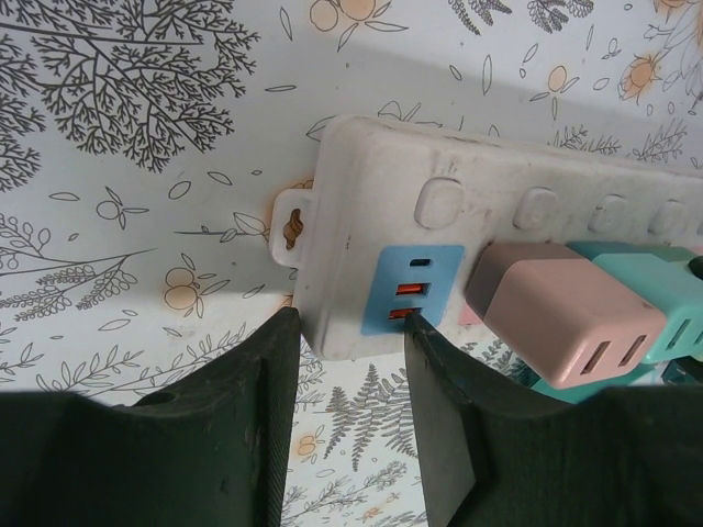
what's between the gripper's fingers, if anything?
the end of a white power strip, by its blue panel, is between the fingertips.
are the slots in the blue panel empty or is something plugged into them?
the slots are empty, with nothing plugged in.
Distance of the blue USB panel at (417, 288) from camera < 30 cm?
Yep.
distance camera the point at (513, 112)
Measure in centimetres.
Around 16.5 cm.
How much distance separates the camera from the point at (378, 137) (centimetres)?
That's 11.4 cm.
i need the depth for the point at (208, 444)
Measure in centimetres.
Maybe 5.4 cm.
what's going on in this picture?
a black gripper is reaching for a white power strip with pink and teal plugs on it, lying on a white surface printed with line-drawn plants and orange fruit or flowers.
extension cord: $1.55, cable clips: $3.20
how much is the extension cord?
the extension cord is $1.55.
